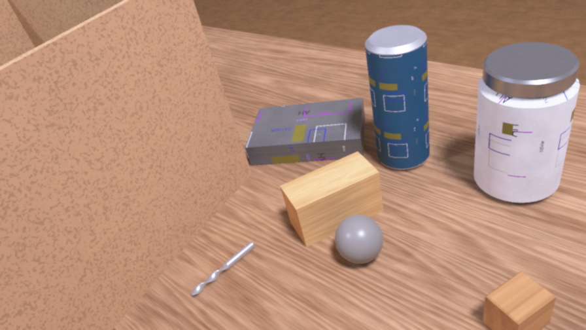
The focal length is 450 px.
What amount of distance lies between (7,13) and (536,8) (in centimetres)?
224.3

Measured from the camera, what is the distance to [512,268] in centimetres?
34.7

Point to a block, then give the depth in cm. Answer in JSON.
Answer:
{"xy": [518, 305], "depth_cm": 29.0}

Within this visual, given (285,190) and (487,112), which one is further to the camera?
(285,190)

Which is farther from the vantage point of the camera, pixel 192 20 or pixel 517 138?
pixel 192 20

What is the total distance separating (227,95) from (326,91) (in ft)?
0.49

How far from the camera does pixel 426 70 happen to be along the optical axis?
1.318ft

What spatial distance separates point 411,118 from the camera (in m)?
0.42

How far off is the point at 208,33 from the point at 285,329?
2.233 ft

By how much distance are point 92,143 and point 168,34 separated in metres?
0.11

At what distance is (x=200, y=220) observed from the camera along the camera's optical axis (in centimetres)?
44.9

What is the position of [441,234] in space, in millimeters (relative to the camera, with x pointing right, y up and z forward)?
(127, -59, 387)

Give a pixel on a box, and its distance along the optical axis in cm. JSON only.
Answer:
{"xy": [307, 132], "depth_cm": 49.9}

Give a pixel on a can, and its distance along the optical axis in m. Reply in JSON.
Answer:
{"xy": [399, 95], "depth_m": 0.402}

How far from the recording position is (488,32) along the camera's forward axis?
204.5cm

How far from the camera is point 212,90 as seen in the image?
0.43m

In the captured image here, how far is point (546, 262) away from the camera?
34.5 centimetres

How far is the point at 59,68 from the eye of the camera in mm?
302

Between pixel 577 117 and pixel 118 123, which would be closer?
pixel 118 123

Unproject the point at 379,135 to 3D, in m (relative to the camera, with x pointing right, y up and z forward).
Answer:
(0.085, 0.029, 0.446)
